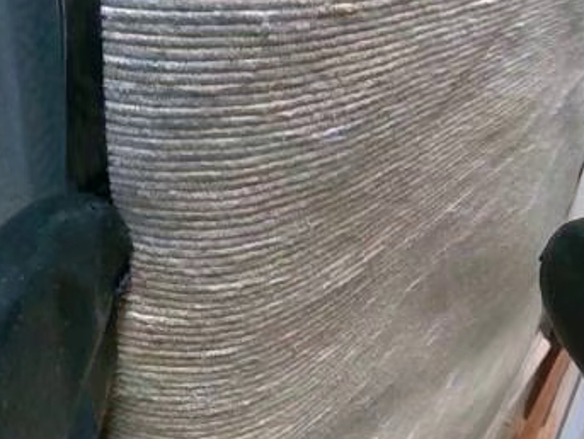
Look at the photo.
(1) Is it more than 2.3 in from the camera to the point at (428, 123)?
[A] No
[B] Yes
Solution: [B]
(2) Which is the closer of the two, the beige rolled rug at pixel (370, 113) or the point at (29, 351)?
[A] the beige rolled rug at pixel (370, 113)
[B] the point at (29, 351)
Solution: [B]
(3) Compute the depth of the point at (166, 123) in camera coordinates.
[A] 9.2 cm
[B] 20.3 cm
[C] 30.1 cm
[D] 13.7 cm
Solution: [A]
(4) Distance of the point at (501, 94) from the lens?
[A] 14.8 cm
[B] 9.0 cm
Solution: [A]
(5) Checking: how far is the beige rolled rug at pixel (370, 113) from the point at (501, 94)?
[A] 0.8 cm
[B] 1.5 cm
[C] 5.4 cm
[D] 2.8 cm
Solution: [C]
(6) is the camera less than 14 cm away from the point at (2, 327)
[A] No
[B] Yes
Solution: [B]
